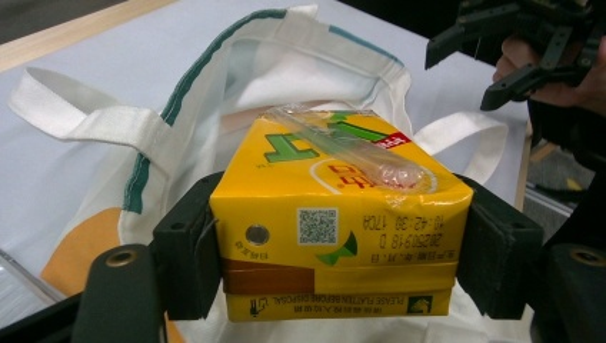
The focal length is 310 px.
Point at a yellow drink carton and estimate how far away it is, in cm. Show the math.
Location: (339, 246)
Edges: (218, 218), (466, 211)
Size in pixels = √((466 - 218)² + (218 - 211)²) = 248 px
True size ≈ 5.6 cm
Distance = focal length · true size / size in pixels = 310 · 5.6 / 248 = 7.0 cm
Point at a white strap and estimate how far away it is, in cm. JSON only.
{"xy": [453, 127], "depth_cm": 23.6}
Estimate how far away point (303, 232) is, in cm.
7.0
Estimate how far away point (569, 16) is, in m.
0.24
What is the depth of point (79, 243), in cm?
18.5
